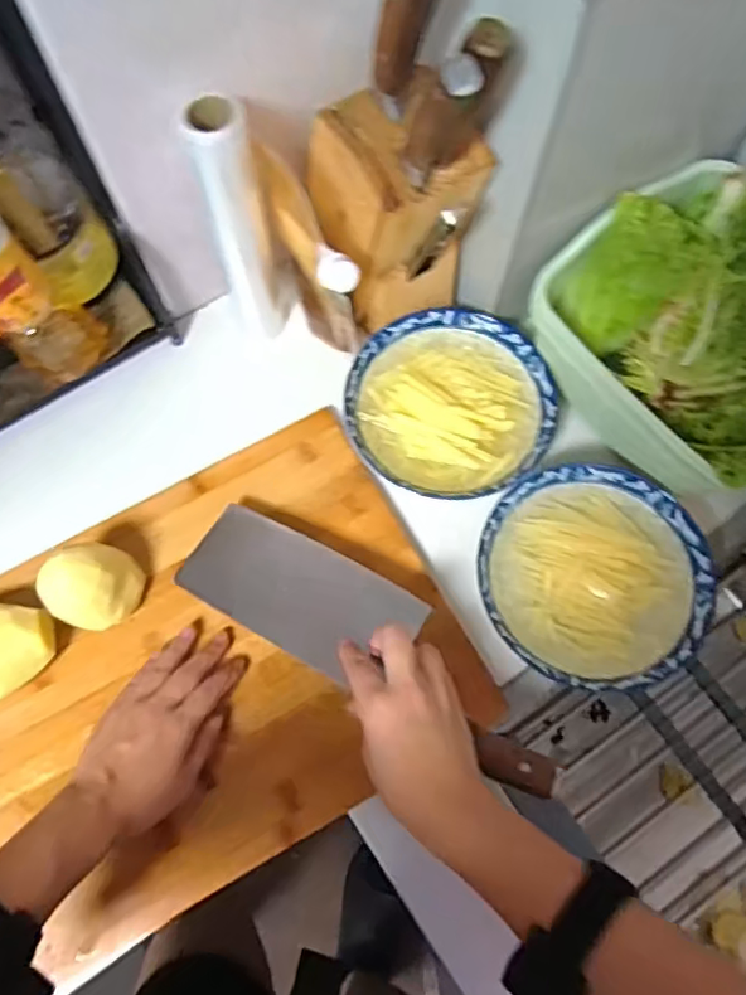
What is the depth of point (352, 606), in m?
0.53
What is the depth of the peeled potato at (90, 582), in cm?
56.8
